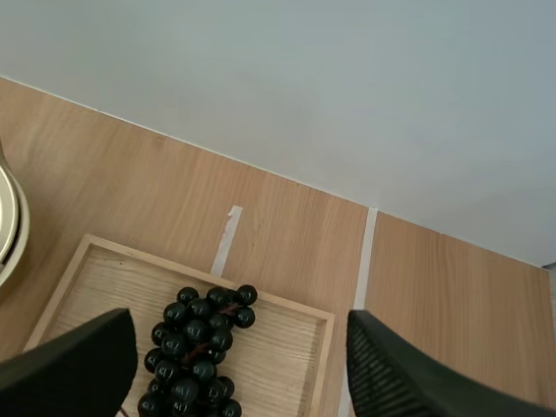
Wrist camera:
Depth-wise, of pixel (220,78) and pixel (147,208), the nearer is pixel (220,78).
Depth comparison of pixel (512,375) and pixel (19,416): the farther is pixel (512,375).
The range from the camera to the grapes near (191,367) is 313 millimetres.
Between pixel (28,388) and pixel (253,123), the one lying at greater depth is pixel (253,123).
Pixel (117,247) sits 368 millimetres from the camera.
